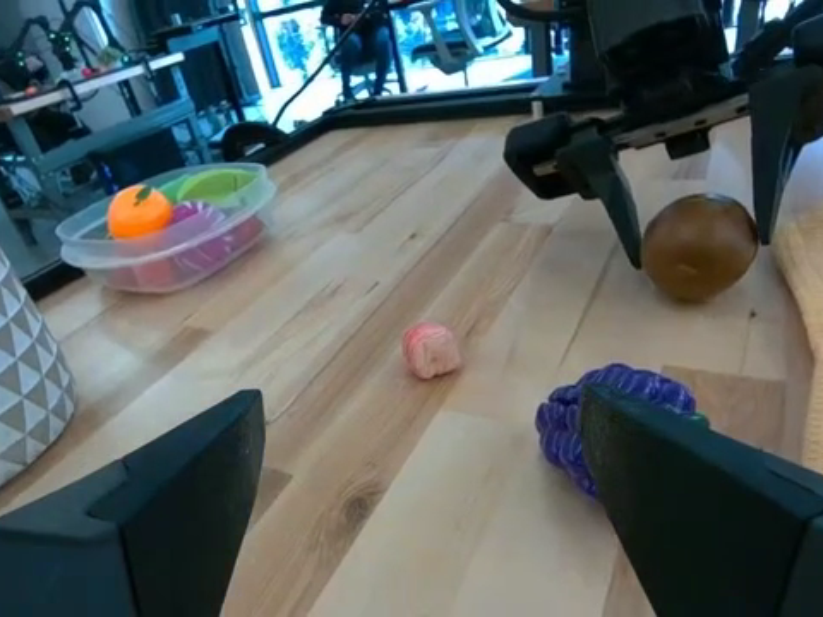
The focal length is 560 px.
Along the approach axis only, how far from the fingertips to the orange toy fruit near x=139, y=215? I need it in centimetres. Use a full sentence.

In the gripper's forward direction, the gap from the tips to the orange toy fruit near x=139, y=215 measures 34.0 cm.

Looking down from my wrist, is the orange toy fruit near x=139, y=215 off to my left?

Yes.

